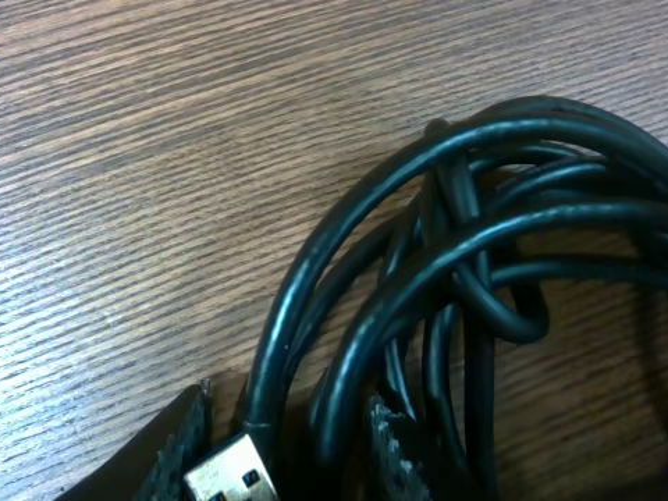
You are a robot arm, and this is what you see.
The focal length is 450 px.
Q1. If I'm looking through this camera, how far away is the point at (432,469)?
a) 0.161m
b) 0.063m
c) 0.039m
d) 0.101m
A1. b

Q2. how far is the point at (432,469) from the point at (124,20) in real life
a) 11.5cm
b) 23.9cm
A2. a

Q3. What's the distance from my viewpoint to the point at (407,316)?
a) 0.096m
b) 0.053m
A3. a

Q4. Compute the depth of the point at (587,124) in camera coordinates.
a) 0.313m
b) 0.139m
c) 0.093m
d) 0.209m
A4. c

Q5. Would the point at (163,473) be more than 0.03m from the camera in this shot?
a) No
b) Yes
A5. b

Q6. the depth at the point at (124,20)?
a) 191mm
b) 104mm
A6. b

